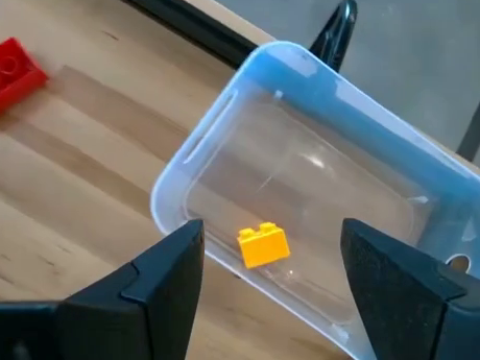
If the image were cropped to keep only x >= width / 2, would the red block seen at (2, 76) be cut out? yes
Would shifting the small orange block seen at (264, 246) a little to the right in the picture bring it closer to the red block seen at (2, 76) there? no
